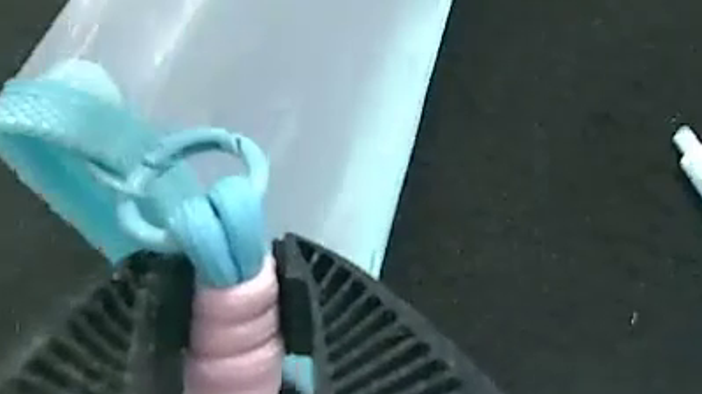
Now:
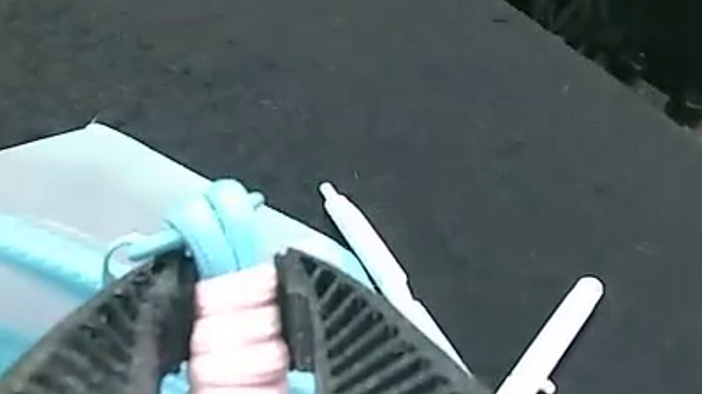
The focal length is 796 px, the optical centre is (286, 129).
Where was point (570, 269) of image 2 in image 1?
out of view
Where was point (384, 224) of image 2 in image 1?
out of view
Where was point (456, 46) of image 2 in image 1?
out of view
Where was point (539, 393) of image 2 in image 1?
out of view
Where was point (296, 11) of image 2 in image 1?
out of view
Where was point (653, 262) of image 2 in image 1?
out of view
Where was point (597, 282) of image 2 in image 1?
out of view
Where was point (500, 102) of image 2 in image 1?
out of view
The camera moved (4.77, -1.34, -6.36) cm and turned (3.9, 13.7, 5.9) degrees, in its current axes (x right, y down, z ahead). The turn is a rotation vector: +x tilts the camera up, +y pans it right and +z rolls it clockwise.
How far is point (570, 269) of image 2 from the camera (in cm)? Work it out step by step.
Match in image 1: out of view, so can't triangulate
Depth by eye ≈ 36.5 cm
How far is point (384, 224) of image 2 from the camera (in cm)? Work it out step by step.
Match in image 1: out of view, so can't triangulate
Depth by eye ≈ 35.4 cm
